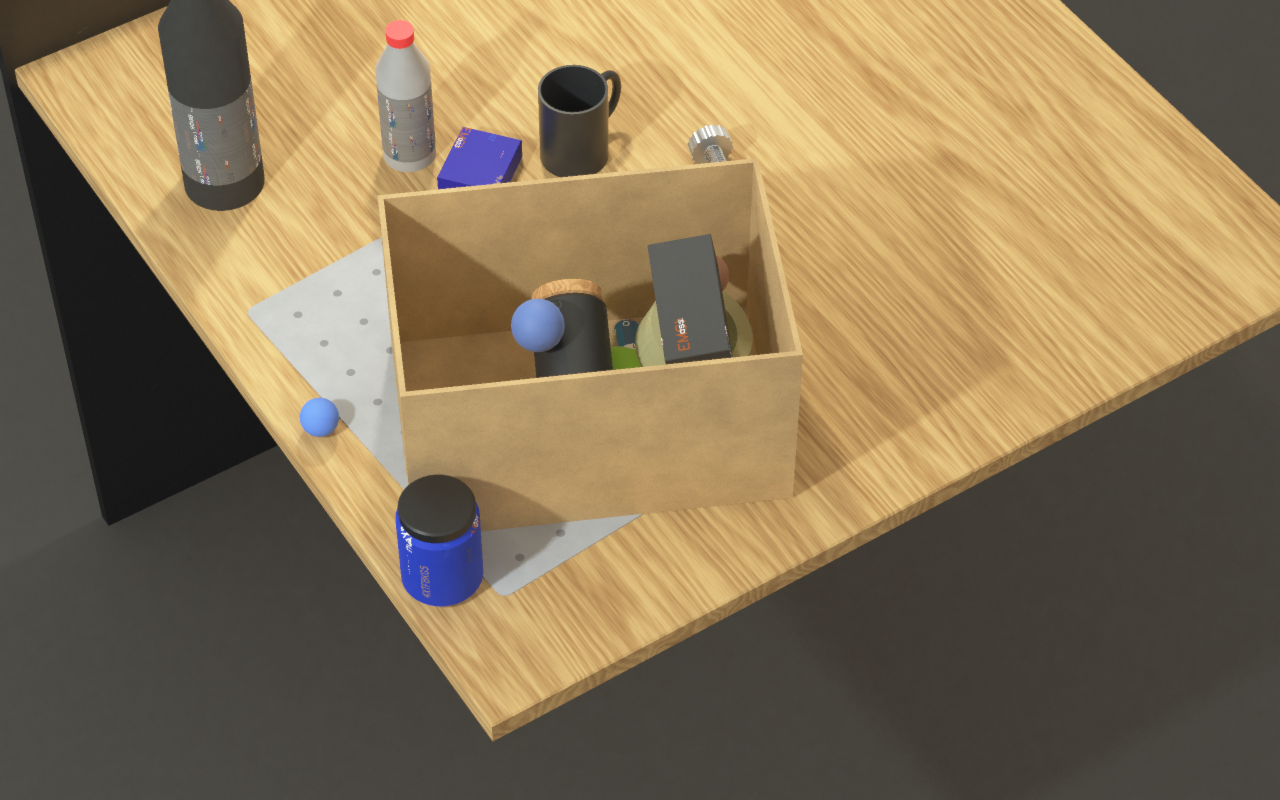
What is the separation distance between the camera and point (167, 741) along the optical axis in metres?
3.763

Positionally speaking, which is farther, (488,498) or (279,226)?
(279,226)

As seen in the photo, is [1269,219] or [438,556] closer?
[438,556]

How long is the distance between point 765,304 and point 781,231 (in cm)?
24.0

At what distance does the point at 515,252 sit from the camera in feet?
9.796

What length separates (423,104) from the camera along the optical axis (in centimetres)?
316.2

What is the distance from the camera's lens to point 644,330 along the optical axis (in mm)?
2933

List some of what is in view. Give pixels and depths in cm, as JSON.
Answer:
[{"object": "jar", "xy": [439, 540], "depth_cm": 277.2}]

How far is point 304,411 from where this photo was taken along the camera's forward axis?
2970mm

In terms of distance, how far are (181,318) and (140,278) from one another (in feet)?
0.368

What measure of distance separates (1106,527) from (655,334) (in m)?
1.261

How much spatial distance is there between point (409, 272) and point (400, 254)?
2.9 cm

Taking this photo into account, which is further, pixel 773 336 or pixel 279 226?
pixel 279 226

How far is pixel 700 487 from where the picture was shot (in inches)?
114.52

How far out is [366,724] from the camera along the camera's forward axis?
12.403 feet

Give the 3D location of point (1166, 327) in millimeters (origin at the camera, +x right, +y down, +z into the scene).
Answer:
(553, -76, 3090)

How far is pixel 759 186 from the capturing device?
291.2 cm

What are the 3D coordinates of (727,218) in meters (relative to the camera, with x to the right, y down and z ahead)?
(0.089, -0.184, 2.991)
